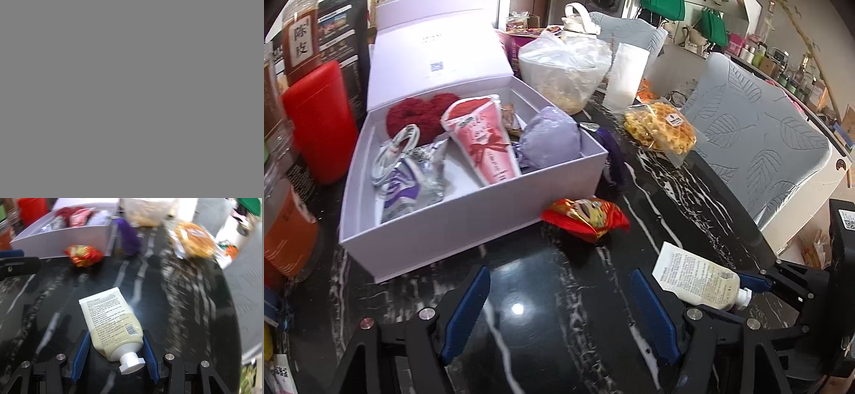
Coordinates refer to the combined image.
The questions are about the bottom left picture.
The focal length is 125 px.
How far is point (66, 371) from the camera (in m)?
0.06
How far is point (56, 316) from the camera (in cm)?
14.4
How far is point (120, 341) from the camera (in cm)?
9.8
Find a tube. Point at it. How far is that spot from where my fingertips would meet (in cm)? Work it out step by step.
Where the fingertips would meet: pixel (116, 333), depth: about 12.9 cm
Tube: pixel (114, 323), depth: about 11.6 cm
Ahead = object depth - fingertip depth = 11.6 - 12.9 = -1.3 cm
Right of the fingertips: about -0.2 cm
Down from the fingertips: about -1.4 cm
Total distance = sqrt(ahead^2 + right^2 + down^2) = sqrt((-1.3)^2 + (-0.2)^2 + (-1.4)^2) = 1.9 cm
